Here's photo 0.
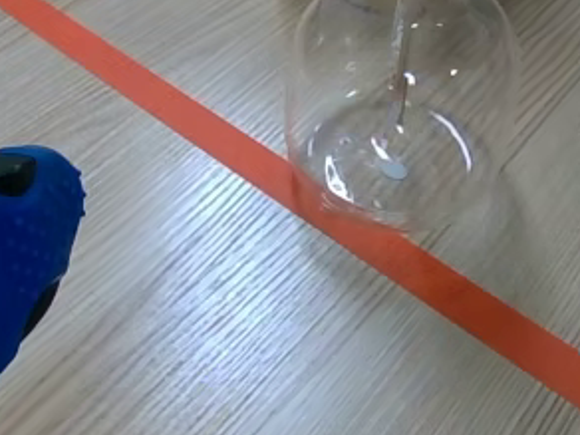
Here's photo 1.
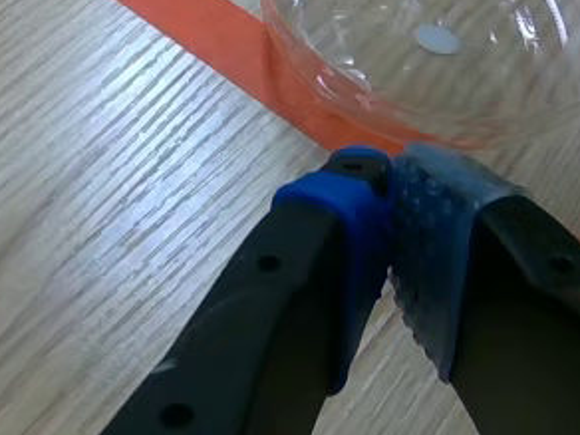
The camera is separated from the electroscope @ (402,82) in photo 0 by 27.9 centimeters.
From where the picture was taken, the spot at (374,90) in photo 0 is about 28.2 centimeters away.
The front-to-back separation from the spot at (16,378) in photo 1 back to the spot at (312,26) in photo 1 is 4.0 centimeters.
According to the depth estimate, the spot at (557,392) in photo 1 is 8.5 centimeters from the camera.
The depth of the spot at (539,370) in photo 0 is 29.1 centimeters.
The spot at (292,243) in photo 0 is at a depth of 32.5 centimeters.
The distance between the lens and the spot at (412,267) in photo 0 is 31.7 centimeters.
